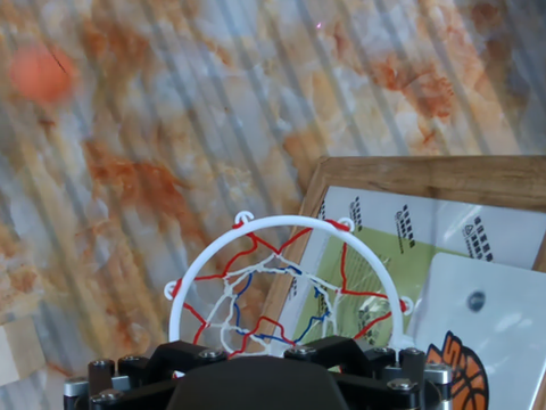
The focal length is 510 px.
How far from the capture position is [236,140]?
58.1 centimetres

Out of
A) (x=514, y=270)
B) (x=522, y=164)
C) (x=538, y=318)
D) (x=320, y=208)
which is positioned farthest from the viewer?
(x=320, y=208)

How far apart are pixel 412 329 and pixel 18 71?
0.516 meters

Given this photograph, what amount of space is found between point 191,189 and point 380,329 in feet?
0.948

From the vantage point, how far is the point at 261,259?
57.6cm

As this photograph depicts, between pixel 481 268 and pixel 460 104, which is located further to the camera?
pixel 460 104

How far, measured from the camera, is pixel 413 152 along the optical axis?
576 mm

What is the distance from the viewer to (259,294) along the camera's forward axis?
57.5 cm

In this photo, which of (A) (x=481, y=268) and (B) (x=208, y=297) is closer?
(A) (x=481, y=268)

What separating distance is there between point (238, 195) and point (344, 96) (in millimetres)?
162

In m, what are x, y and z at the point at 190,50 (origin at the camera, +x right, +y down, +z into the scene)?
(-0.094, -0.175, 0.585)

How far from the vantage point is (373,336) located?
378 millimetres

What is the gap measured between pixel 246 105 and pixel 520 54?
0.306 m

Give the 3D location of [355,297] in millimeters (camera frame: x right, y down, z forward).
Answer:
(66, 75, 415)

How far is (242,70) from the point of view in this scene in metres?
0.583

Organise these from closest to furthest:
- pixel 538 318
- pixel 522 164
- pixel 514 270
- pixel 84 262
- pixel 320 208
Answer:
pixel 538 318 < pixel 514 270 < pixel 522 164 < pixel 320 208 < pixel 84 262

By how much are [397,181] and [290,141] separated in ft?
0.622

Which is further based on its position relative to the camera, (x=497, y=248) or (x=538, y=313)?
(x=497, y=248)

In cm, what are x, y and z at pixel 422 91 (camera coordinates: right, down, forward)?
(16.6, -12.5, 57.7)

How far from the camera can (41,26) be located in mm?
590

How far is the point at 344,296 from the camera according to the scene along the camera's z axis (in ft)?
1.411

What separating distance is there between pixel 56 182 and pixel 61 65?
5.30 inches

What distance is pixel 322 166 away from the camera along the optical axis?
1.832ft
